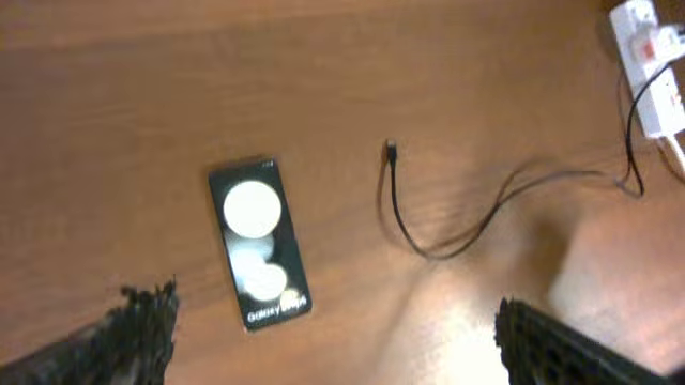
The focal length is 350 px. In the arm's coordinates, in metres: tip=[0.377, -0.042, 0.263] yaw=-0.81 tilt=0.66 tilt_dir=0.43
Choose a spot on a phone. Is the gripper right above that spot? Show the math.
Phone: pixel (260, 244)
Going straight down, the gripper lands at: (275, 266)
Offset right in the picture ~ -0.015 m
Offset up in the picture ~ 0.022 m
Picture right, in the arm's axes = (cos(yaw), sin(yaw)) = (cos(-0.81), sin(-0.81)) = (0.689, -0.724)
Picture up, in the arm's axes = (-sin(yaw), cos(yaw)) = (0.724, 0.689)
Move = offset right * picture right + offset up * picture up = -0.015 * (0.689, -0.724) + 0.022 * (0.724, 0.689) = (0.006, 0.026) m
New position = tip + move = (0.377, -0.042) + (0.006, 0.026) = (0.383, -0.016) m
Length of the move = sqrt(0.006**2 + 0.026**2) = 0.027 m
Lined up (within 0.02 m)? 0.027 >= 0.02, so no
